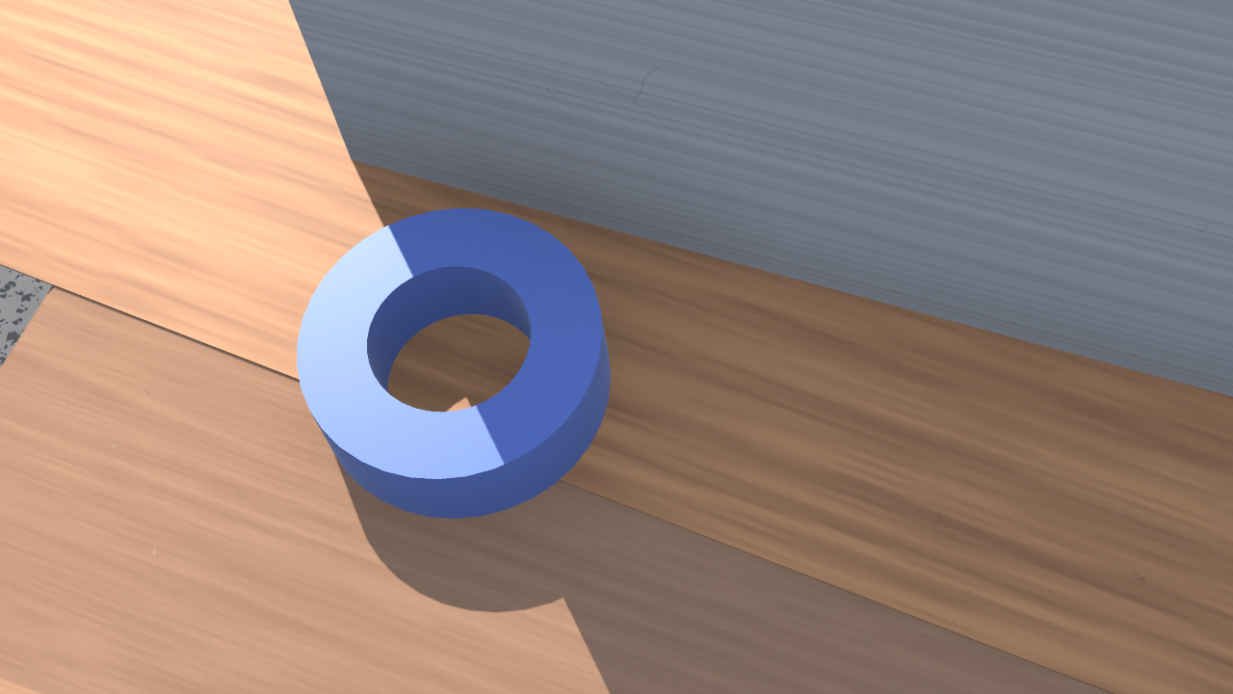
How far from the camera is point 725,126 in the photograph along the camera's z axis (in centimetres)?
29.0

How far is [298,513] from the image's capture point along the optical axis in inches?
12.33

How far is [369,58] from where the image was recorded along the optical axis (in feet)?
1.029

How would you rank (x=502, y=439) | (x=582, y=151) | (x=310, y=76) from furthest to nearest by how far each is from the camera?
(x=310, y=76)
(x=582, y=151)
(x=502, y=439)

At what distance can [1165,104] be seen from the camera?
244 millimetres

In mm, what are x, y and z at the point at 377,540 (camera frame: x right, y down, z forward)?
(-46, 38, 309)

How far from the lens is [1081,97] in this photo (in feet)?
0.818

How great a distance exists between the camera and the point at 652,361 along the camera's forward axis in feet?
1.056

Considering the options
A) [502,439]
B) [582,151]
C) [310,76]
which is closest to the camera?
[502,439]

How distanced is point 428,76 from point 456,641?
0.358 feet

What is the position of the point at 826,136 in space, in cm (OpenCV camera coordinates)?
(3.7, -3.7, 28.2)

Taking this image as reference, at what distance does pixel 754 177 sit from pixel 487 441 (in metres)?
0.071

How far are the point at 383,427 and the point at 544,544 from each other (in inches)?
1.51

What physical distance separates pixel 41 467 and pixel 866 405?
167mm

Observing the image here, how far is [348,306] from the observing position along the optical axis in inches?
12.27

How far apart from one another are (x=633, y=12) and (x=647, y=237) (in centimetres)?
7.3

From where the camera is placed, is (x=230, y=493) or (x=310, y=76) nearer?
(x=230, y=493)

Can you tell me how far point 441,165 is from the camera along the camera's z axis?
1.116ft

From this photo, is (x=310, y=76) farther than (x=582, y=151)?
Yes

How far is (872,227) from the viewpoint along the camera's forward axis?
0.991 ft

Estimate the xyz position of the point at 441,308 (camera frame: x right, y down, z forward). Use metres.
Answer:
(-0.036, -0.008, 0.327)

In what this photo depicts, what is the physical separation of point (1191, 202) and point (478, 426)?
0.430 ft
